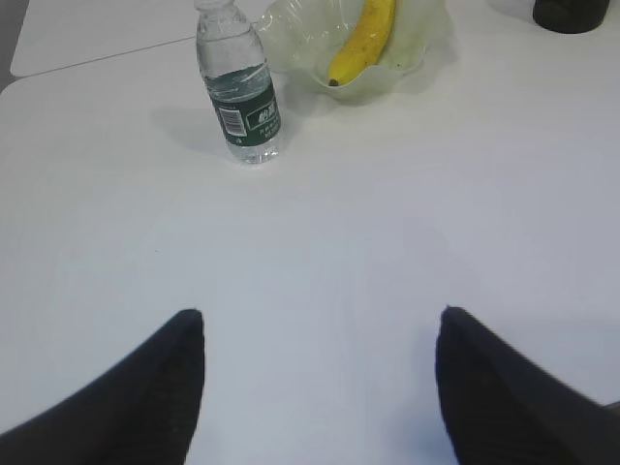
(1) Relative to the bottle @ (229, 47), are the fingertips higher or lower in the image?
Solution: lower
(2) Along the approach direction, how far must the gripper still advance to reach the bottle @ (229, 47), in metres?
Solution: 0.308
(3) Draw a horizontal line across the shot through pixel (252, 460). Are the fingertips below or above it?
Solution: above
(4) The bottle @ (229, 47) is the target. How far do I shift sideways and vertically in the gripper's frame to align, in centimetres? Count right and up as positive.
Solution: -7.0, 6.1
